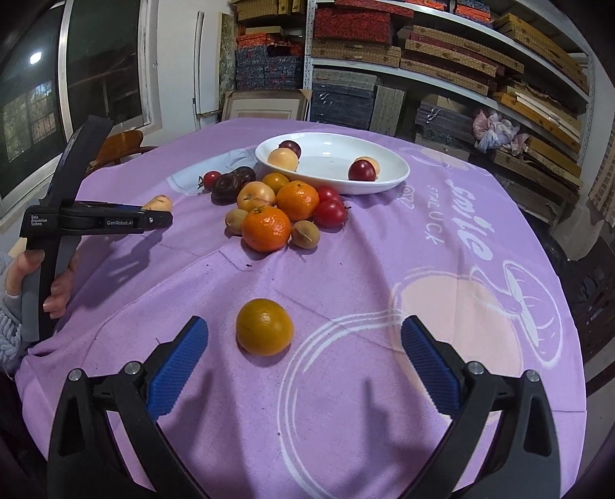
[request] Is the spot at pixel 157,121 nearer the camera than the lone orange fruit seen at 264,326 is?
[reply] no
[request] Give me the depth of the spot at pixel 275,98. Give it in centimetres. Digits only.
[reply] 128.5
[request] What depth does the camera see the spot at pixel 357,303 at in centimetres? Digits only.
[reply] 19.2
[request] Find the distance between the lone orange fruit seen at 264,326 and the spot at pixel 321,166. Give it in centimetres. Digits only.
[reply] 32.3
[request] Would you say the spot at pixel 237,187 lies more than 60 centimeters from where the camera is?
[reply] no
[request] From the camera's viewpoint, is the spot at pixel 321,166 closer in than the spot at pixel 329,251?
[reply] no
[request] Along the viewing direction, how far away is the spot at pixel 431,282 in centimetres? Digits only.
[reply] 21.1
